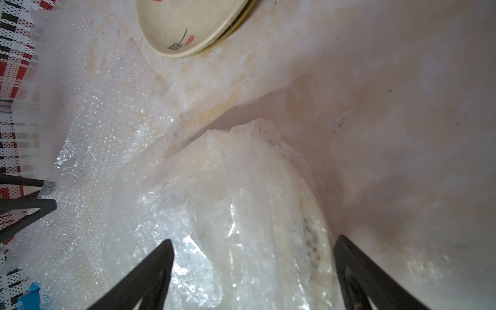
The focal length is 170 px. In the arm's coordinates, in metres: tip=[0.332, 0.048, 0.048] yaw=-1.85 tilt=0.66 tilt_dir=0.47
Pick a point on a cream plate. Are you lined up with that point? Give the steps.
Cream plate: at (181, 25)
Where the gripper would land, going straight down: (275, 224)
Offset right in the image ≈ -0.088 m
Offset up in the image ≈ 0.160 m
Image right, in the arm's axes = (cos(yaw), sin(yaw)) = (cos(-1.85), sin(-1.85)) = (-0.276, -0.961)
Image up, in the arm's axes = (-sin(yaw), cos(yaw)) = (0.961, -0.276)
Move = offset right × image right + offset up × image up = -0.088 × (-0.276, -0.961) + 0.160 × (0.961, -0.276) = (0.178, 0.040) m
New position = tip + move = (0.332, 0.048) + (0.178, 0.040) = (0.510, 0.088) m
Length of the move = √(0.178² + 0.040²) = 0.182 m
Lined up (within 0.02 m)? 0.182 ≥ 0.02, so no
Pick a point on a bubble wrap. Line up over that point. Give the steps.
Bubble wrap: at (119, 118)
Where the gripper would land, going straight down: (275, 224)
Offset right in the image ≈ -0.222 m
Offset up in the image ≈ 0.092 m
Image right, in the arm's axes = (cos(yaw), sin(yaw)) = (cos(-1.85), sin(-1.85)) = (-0.276, -0.961)
Image up, in the arm's axes = (-sin(yaw), cos(yaw)) = (0.961, -0.276)
Move = offset right × image right + offset up × image up = -0.222 × (-0.276, -0.961) + 0.092 × (0.961, -0.276) = (0.150, 0.188) m
New position = tip + move = (0.332, 0.048) + (0.150, 0.188) = (0.482, 0.236) m
Length of the move = √(0.150² + 0.188²) = 0.241 m
Lined up to begin with (within 0.02 m)? 0.241 ≥ 0.02, so no
